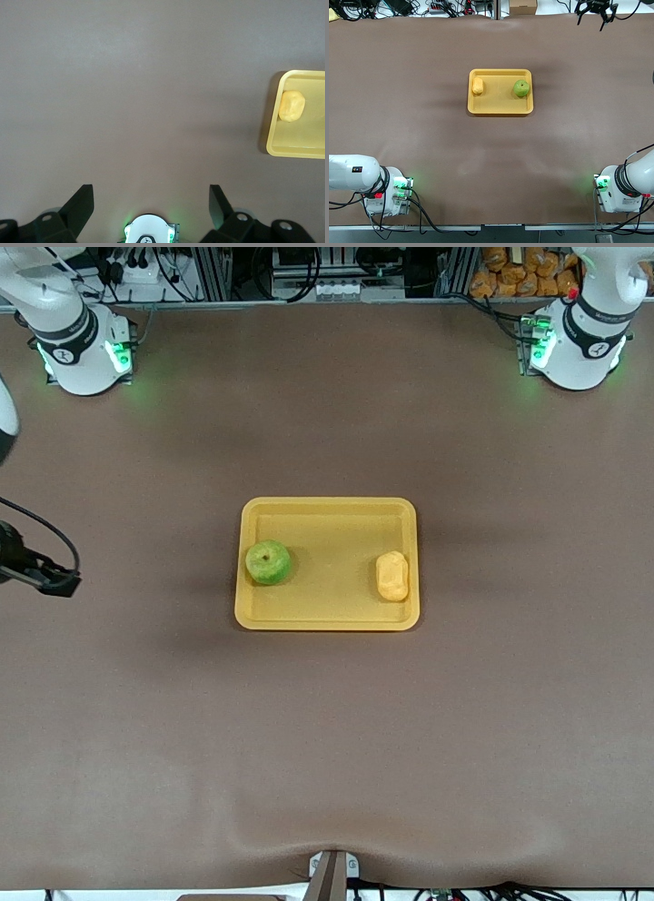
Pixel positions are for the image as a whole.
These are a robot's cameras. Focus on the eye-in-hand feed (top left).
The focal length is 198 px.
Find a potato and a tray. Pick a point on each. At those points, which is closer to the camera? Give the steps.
Potato: at (292, 105), depth: about 53.8 cm
Tray: at (274, 147), depth: about 61.1 cm
Depths: 53.8 < 61.1
Closer to the camera: potato
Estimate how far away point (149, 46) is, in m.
0.555
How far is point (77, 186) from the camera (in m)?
0.697
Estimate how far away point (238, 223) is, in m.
0.099
